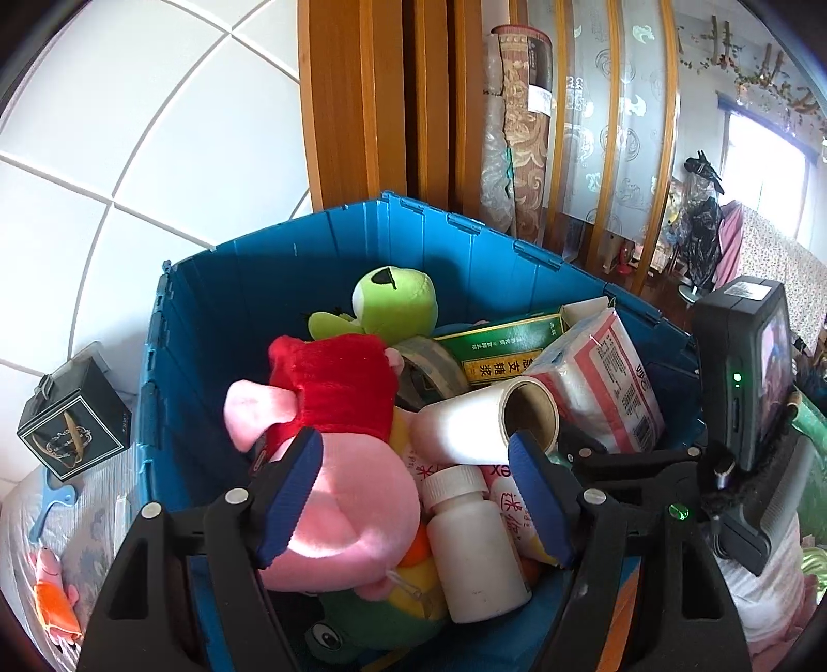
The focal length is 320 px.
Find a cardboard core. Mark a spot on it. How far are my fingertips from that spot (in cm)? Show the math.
Where the fingertips would meet: at (410, 431), depth ≈ 13.1 cm
Cardboard core: at (481, 424), depth ≈ 15.9 cm
Ahead = object depth − fingertip depth = 15.9 − 13.1 = 2.8 cm
Right of the fingertips ≈ 3.6 cm
Down from the fingertips ≈ 0.4 cm
Distance = √(ahead² + right² + down²) = √(2.8² + 3.6² + 0.4²) = 4.6 cm
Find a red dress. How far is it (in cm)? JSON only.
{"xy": [341, 384], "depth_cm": 18.9}
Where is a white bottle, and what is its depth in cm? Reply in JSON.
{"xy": [476, 543], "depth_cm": 15.6}
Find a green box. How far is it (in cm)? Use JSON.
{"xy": [507, 347], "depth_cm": 27.9}
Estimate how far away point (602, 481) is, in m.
0.125
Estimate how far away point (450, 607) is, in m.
0.140
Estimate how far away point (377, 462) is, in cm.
15.6
